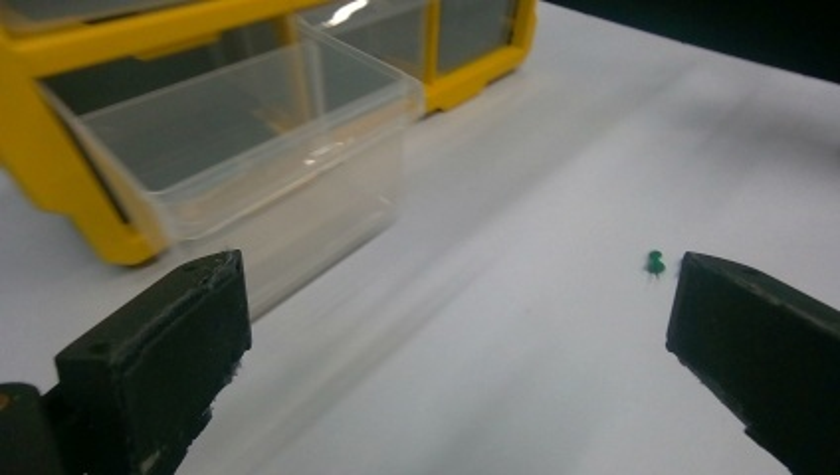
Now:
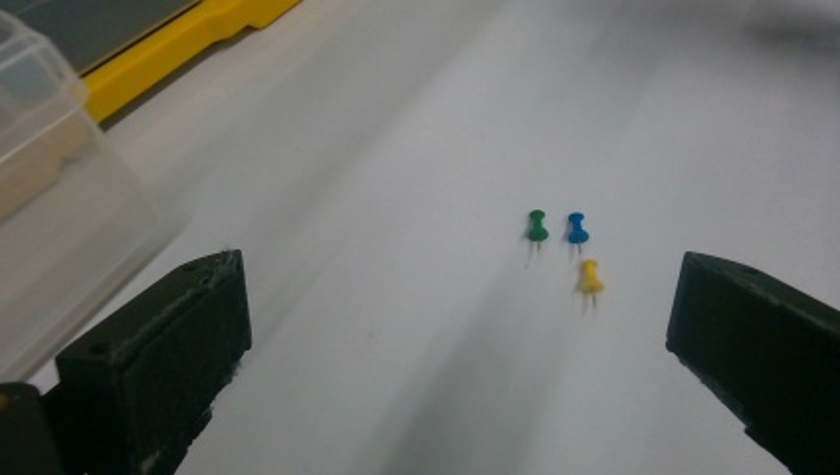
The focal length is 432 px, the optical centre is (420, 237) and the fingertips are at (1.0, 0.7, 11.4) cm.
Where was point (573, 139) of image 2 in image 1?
[684, 208]
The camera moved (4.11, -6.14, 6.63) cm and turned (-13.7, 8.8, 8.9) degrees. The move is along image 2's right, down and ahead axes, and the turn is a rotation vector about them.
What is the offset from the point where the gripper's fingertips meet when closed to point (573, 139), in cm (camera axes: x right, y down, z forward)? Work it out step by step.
Same point in image 1: (684, 208)
Lens distortion: small
With the camera's turn undone = (684, 208) rotated by (13.7, -8.8, -8.9) degrees = (596, 72)
Disparity in y = 72 - 139 = -67 px
Pixels from centre = 72 - 237 = -165 px
Depth = (focal length · move down - pixels from centre · move ahead) / disparity = (432 · (-6.14) - (-165) · 6.63) / (-67) = (-2652.48 - (-1093.95)) / (-67) = -1558.53 / (-67) = 23.3 cm
Right of the camera = (x - centre x) · depth / focal length = (573 - 420) · 23.3 / 432 = 8.3 cm
Down from the camera = (y - centre y) · depth / focal length = (139 - 237) · 23.3 / 432 = -5.3 cm
From the fingertips = (right, down, depth) - fingertips = (8.3, -5.3, 23.3) - (1.0, 0.7, 11.4) = (7.3, -6.0, 11.9) cm
Between the fingers? no
